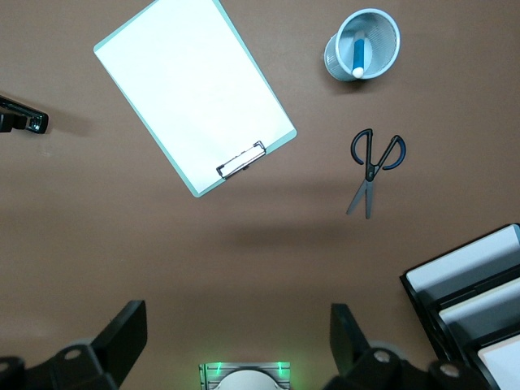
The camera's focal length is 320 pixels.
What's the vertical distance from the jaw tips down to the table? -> The tips are 0.424 m up.
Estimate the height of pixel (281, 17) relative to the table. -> Its height is 0.000 m.
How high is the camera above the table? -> It's 0.569 m up.
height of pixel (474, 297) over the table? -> Its height is 0.116 m.
